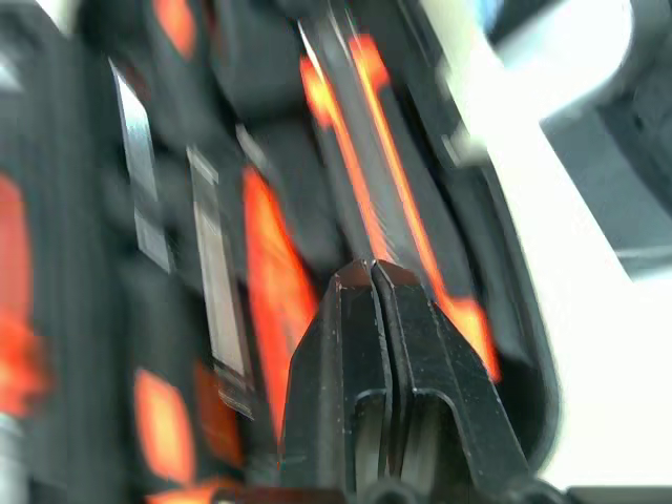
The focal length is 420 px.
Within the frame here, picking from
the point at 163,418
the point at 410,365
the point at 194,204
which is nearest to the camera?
the point at 410,365

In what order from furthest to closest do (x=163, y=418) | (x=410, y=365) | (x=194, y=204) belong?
(x=194, y=204), (x=163, y=418), (x=410, y=365)

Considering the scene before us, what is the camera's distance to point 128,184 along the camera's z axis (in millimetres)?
162

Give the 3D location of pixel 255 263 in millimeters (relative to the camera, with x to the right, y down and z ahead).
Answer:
(-29, 3, 148)

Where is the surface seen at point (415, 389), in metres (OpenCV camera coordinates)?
(0.011, 0.019, 0.060)

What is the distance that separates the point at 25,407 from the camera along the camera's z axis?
0.136 metres

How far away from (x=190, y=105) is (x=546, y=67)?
312 millimetres

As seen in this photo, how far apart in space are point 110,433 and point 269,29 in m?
0.164

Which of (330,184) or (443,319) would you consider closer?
(443,319)

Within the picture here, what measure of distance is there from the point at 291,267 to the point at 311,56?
0.089 meters

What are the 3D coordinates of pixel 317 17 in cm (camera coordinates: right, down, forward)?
(-0.8, -10.1, 17.6)

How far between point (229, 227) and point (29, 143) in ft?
0.309

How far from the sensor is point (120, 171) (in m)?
0.163

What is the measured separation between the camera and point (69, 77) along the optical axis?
0.170m

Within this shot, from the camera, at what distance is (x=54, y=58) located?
17.7 centimetres

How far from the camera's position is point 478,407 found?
5.9cm

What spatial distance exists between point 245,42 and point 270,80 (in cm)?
2.3

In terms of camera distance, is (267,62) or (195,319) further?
(267,62)

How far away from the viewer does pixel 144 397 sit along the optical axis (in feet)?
0.441

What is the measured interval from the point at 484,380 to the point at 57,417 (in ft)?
0.455

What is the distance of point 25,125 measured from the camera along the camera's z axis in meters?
0.171

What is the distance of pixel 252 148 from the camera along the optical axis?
0.531 ft
